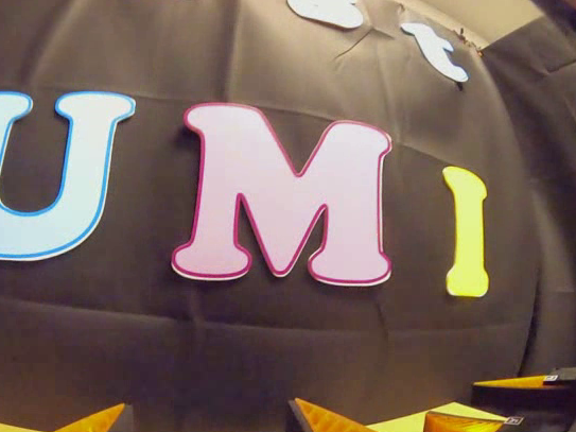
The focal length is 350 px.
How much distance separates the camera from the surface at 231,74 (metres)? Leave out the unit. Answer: 0.562
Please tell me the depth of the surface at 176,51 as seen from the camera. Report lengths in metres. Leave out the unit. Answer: 0.535
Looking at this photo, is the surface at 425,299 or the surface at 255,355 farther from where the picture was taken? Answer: surface at 425,299
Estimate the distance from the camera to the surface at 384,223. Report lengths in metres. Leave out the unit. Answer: 0.591
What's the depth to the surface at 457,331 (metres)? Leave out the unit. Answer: 0.639
